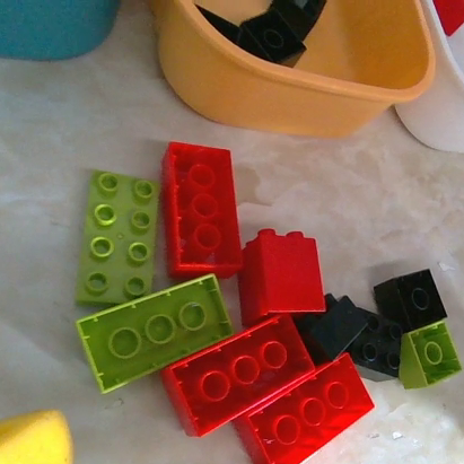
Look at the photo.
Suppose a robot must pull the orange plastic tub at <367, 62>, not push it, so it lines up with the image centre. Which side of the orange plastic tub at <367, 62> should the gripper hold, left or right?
left
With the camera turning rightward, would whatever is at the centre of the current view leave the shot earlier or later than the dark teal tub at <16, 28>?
later
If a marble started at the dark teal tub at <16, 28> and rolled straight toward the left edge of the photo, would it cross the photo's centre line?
no
